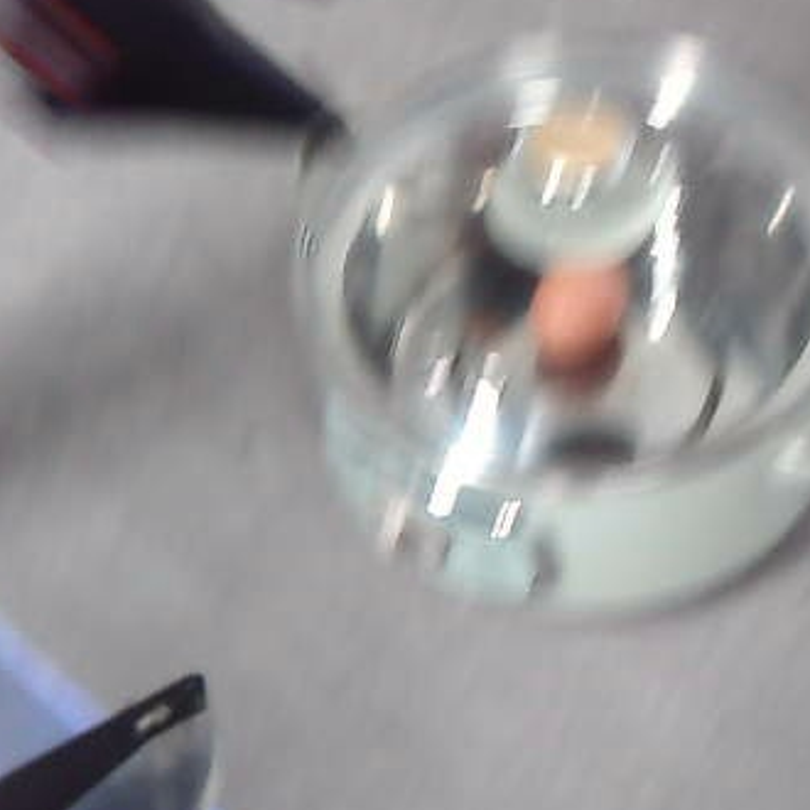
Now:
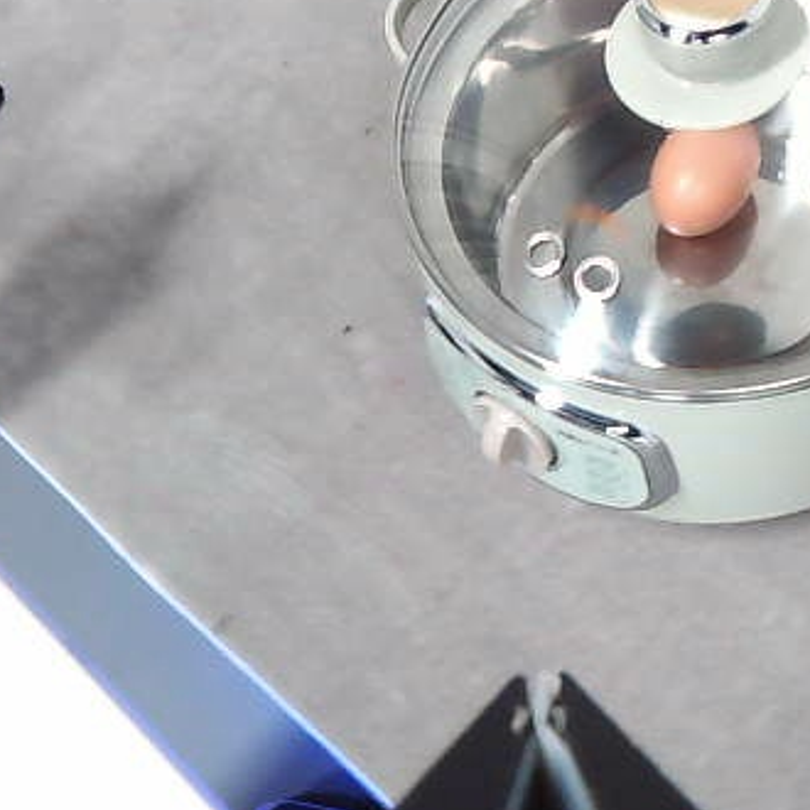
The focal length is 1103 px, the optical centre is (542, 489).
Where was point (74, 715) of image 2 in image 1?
out of view
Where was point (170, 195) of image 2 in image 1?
[77, 323]
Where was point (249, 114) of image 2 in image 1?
[154, 250]
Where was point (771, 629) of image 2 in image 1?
[651, 713]
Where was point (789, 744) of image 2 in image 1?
out of view
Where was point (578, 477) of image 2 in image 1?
[466, 572]
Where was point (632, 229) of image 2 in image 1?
[514, 353]
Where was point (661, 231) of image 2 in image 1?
[540, 355]
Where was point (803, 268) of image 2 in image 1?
[668, 387]
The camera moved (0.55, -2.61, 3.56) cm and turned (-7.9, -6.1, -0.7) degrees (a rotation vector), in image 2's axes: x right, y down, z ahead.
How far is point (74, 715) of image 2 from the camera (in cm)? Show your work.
In image 1: out of view, so can't triangulate
Depth by eye ≈ 50.4 cm
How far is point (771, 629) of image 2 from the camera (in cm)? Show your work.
In image 1: (651, 713)
Lens distortion: small
Without the rotation = (651, 713) rotated by (7.9, 6.1, 0.7) degrees = (766, 562)
Shift in y = 562 - 629 = -67 px
Pixels from centre = 562 - 489 = 73 px
Depth = (focal length * move down - pixels from centre * move ahead) / shift = (1103 * (-2.61) - 73 * 3.56) / (-67) = (-2878.83 - 259.88) / (-67) = -3138.71 / (-67) = 46.8 cm
